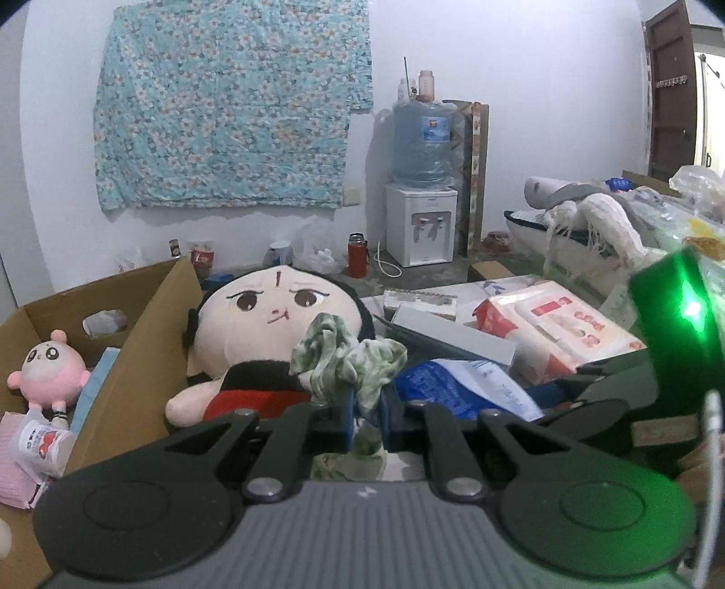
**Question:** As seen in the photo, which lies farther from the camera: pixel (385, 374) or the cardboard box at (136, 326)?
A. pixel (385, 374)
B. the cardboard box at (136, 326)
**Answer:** B

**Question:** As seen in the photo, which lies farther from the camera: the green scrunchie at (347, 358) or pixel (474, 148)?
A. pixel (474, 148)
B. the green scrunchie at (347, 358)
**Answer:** A

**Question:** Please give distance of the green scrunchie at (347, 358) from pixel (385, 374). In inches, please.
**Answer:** 0.6 in

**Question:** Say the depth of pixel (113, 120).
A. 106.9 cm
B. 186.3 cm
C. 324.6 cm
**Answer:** A

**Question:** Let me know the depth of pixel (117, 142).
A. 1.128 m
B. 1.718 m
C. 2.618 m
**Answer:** A

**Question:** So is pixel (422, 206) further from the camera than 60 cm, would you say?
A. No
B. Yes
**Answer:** B

